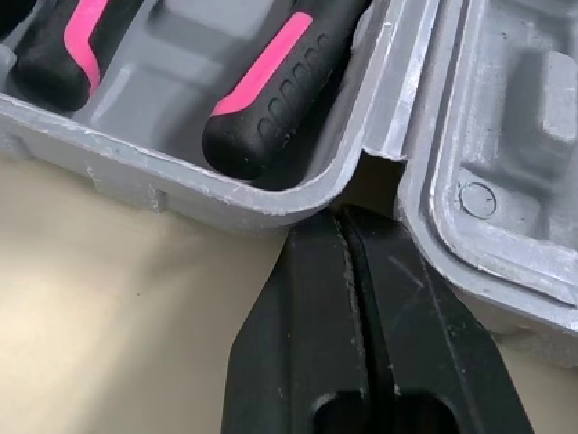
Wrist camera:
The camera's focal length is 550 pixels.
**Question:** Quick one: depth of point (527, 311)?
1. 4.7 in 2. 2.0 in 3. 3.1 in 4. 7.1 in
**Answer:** 3. 3.1 in

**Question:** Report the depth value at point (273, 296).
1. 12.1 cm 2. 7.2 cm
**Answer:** 2. 7.2 cm

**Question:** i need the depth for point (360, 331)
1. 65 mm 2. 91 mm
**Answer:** 1. 65 mm

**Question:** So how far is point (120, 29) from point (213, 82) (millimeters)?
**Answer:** 20 mm

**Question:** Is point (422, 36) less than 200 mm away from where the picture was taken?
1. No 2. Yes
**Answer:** 2. Yes

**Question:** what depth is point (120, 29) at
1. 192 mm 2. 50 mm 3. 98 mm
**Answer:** 3. 98 mm

